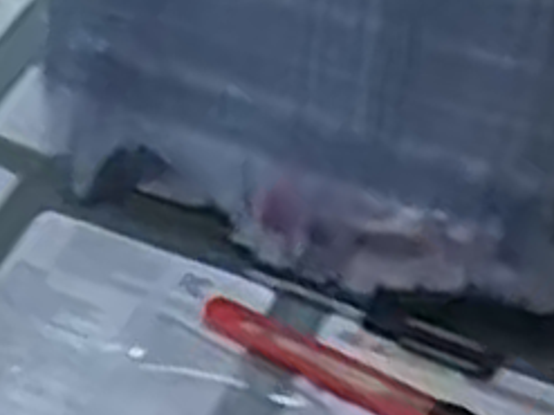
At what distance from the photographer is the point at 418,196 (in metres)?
0.477

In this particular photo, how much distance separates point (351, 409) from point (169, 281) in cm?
8.0

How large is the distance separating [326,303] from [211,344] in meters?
0.045

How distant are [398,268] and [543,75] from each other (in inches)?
3.98

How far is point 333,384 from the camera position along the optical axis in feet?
1.639

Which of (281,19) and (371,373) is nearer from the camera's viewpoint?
(281,19)

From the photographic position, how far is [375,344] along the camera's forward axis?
0.516 meters

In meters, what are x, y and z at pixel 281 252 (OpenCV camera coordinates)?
(0.001, 0.015, 0.524)

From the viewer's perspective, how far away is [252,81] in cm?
47.1

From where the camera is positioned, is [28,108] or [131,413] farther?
[28,108]

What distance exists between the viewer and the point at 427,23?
428mm

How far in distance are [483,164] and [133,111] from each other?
11.7 cm

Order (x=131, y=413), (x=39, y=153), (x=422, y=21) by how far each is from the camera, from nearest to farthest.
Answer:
(x=422, y=21) < (x=131, y=413) < (x=39, y=153)

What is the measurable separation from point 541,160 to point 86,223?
0.173 meters

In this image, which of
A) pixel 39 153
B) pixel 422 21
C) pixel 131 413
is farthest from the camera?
pixel 39 153

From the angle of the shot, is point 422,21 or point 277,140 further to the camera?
point 277,140

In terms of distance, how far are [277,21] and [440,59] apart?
1.92 inches

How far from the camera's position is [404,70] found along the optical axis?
44.5cm

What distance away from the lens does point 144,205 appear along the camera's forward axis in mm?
553

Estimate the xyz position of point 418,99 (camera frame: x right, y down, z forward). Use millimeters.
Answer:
(41, -31, 452)

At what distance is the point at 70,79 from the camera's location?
1.695 ft

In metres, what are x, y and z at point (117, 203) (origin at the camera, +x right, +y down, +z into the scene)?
(-0.057, -0.002, 0.550)

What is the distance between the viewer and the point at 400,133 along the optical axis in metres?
0.464
